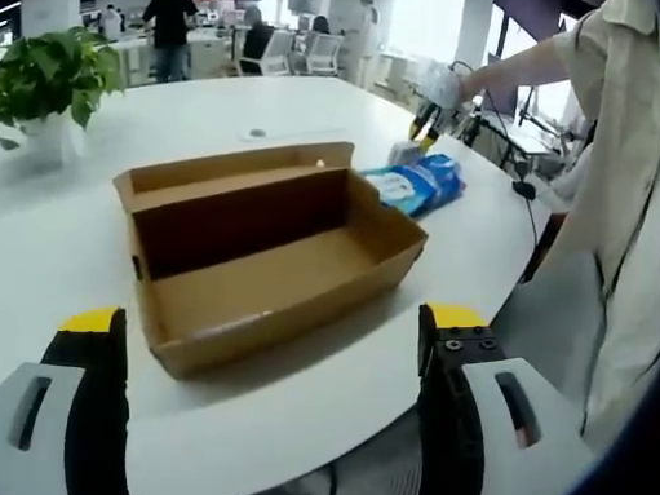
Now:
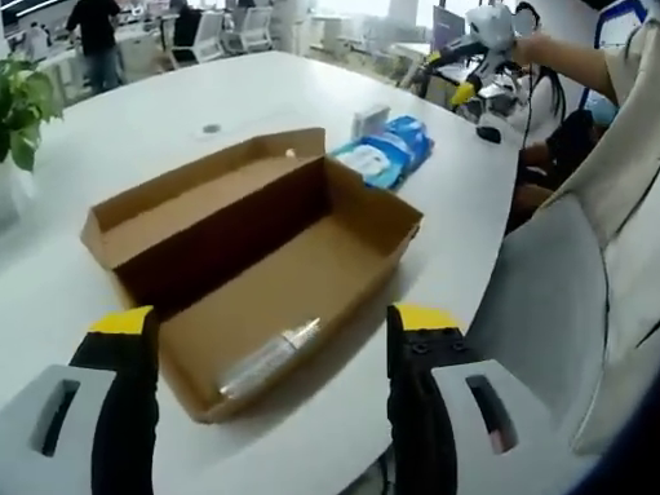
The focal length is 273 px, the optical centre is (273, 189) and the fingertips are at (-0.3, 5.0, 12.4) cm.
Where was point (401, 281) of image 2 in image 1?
[397, 301]
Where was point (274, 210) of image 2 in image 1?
[291, 206]
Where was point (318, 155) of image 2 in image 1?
[343, 167]
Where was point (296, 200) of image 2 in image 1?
[314, 204]
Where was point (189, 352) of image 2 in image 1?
[175, 309]
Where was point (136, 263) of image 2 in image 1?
[155, 214]
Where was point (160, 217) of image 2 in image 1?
[189, 191]
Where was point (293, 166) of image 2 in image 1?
[318, 170]
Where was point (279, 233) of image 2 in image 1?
[293, 230]
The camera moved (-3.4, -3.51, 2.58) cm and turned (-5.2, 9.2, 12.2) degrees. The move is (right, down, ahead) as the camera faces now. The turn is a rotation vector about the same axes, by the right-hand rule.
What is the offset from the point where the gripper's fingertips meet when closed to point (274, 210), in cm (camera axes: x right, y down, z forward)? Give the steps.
Same point in image 1: (291, 206)
Lens distortion: small
With the camera's turn undone = (291, 206) rotated by (5.2, -9.2, -12.2) degrees = (248, 182)
Shift in y = 182 − 210 = -28 px
Pixels from centre = 182 − 189 = -7 px
Depth = (focal length × move down − pixels from centre × move ahead) ÷ shift = (273 × (-3.51) − (-7) × 2.58) ÷ (-28) = (-958.23 − (-18.06)) ÷ (-28) = -940.17 ÷ (-28) = 33.6 cm
Right of the camera = (x − centre x) × depth ÷ focal length = (274 − 273) × 33.6 ÷ 273 = 0.1 cm
Down from the camera = (y − centre y) × depth ÷ focal length = (210 − 189) × 33.6 ÷ 273 = 2.6 cm
From the fingertips = (right, down, depth) − fingertips = (0.1, 2.6, 33.6) − (-0.3, 5.0, 12.4) = (0.4, -2.4, 21.2) cm
Between the fingers? no
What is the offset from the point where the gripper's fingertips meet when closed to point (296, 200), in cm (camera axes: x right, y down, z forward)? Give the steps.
Same point in image 1: (314, 204)
Lens distortion: small
With the camera's turn undone = (314, 204) rotated by (5.2, -9.2, -12.2) degrees = (270, 175)
Shift in x = 270 − 296 = -26 px
Pixels from centre = 270 − 273 = -3 px
Depth = (focal length × move right − pixels from centre × move ahead) ÷ shift = (273 × (-3.4) − (-3) × 2.58) ÷ (-26) = (-928.2 − (-7.74)) ÷ (-26) = -920.46 ÷ (-26) = 35.4 cm
Right of the camera = (x − centre x) × depth ÷ focal length = (296 − 273) × 35.4 ÷ 273 = 3.0 cm
Down from the camera = (y − centre y) × depth ÷ focal length = (200 − 189) × 35.4 ÷ 273 = 1.4 cm
From the fingertips = (right, down, depth) − fingertips = (3.0, 1.4, 35.4) − (-0.3, 5.0, 12.4) = (3.3, -3.6, 23.0) cm
Between the fingers? no
